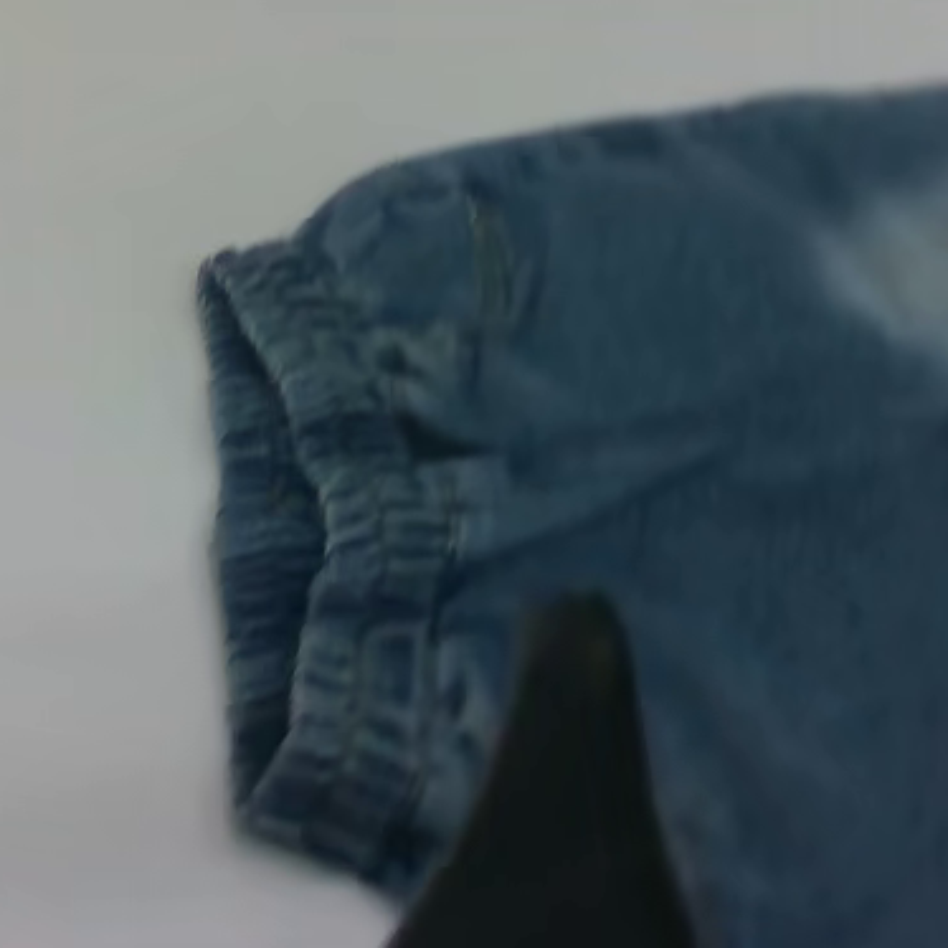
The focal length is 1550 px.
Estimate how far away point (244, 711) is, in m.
0.46
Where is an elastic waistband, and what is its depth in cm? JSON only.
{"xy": [333, 528], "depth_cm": 48.9}
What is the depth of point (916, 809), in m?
0.47
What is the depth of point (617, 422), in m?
0.54
